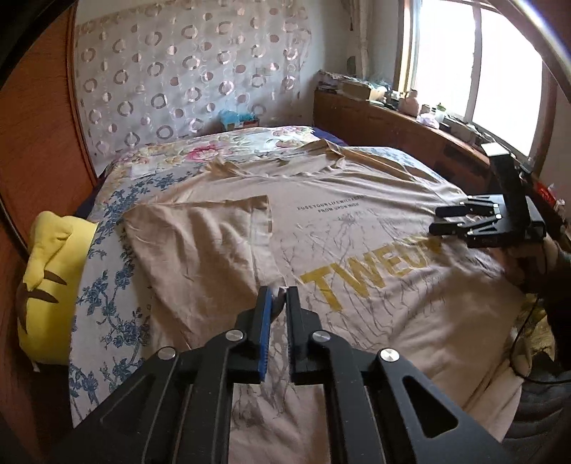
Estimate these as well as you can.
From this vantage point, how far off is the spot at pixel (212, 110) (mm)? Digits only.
1703
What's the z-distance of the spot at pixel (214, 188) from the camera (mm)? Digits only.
291
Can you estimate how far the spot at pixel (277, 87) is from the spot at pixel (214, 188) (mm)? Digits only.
2020
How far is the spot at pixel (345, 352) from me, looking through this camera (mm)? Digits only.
68
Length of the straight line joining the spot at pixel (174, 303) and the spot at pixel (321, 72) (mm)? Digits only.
2468
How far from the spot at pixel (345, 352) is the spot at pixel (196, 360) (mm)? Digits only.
53
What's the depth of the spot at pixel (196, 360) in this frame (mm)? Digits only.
68
